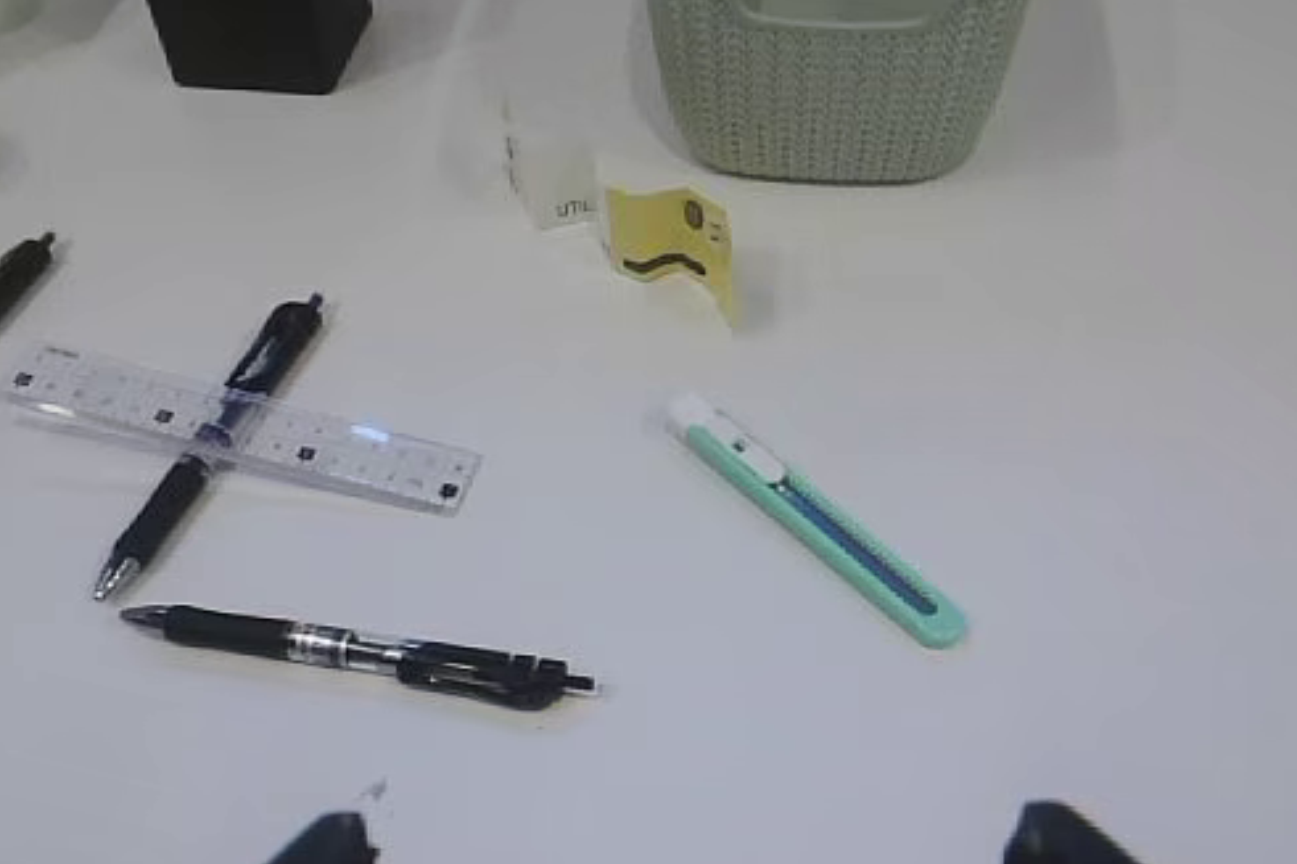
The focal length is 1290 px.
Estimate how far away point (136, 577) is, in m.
0.41
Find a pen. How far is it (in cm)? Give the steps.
Position in the image: (360, 653)
Opposite edges: (131, 625), (594, 692)
Span in the image = √((594 − 131)² + (692 − 625)²) = 468 px
Real span ≈ 14.6 cm
Depth = focal length × real span ÷ span in the image = 1290 × 14.6 ÷ 468 = 40.2 cm
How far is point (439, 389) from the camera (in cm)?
46.8
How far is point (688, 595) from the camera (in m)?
0.41
